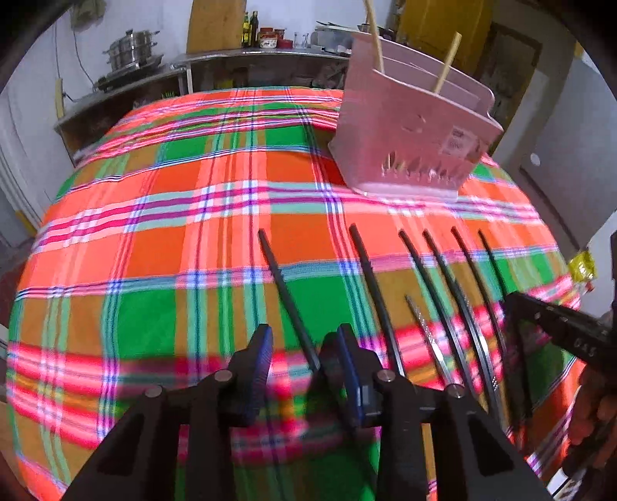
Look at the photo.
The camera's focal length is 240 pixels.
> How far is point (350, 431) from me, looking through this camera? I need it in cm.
10.5
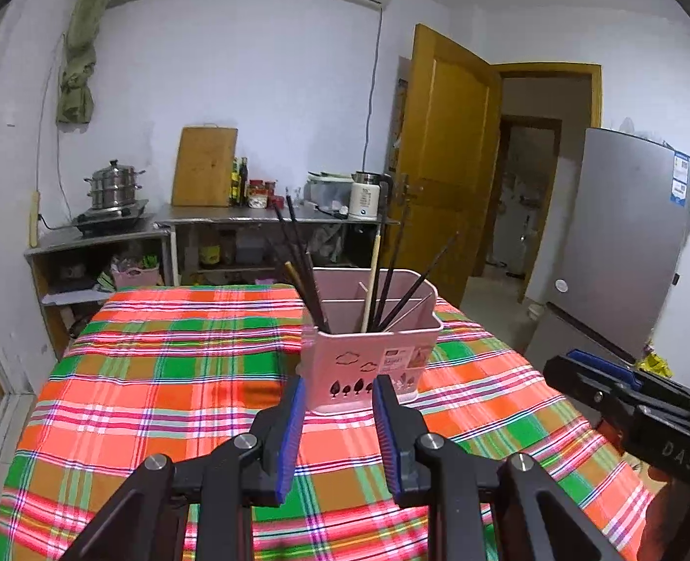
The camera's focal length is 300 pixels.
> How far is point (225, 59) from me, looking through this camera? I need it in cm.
125.4
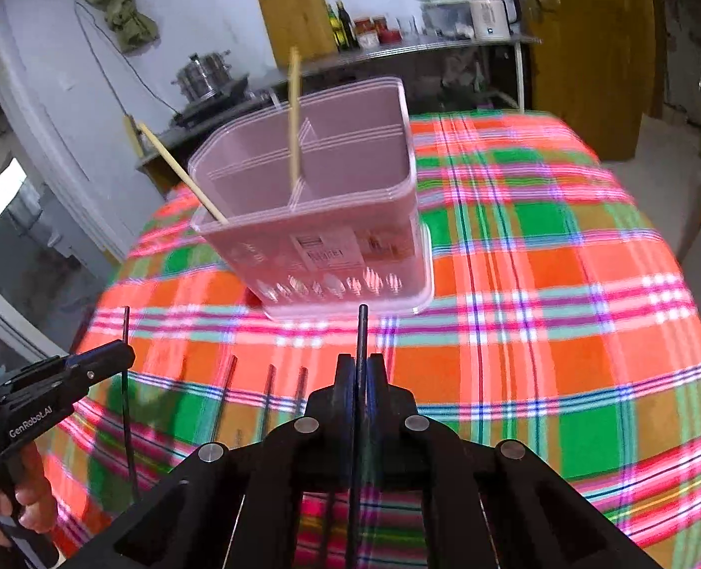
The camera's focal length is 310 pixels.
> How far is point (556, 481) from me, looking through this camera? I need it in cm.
4.9
